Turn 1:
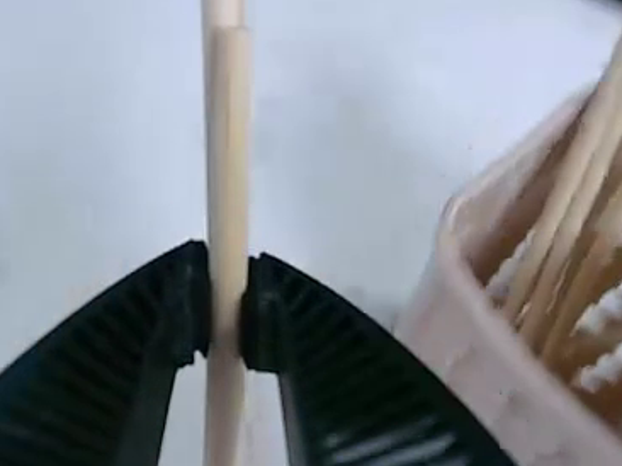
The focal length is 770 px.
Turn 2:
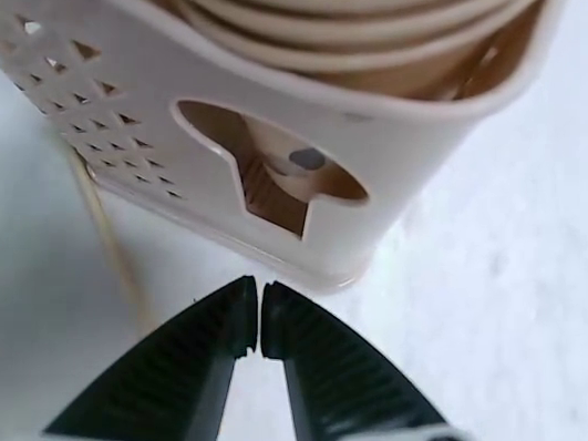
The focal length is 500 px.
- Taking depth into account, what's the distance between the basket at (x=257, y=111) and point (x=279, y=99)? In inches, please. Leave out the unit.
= 0.4
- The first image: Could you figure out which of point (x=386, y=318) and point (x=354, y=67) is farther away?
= point (x=354, y=67)
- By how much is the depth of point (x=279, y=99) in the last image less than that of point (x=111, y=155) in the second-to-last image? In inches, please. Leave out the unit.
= 11.0
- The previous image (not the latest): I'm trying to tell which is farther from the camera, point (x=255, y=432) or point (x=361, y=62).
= point (x=361, y=62)
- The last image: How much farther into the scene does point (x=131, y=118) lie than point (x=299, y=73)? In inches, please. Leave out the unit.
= 2.3
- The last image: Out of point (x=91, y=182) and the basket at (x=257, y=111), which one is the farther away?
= point (x=91, y=182)
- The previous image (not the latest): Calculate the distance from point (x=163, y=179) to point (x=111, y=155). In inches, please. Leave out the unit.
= 1.2
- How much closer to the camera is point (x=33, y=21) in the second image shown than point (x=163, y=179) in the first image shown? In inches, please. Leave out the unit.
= 10.1
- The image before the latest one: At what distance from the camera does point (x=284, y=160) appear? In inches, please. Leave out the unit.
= 14.8
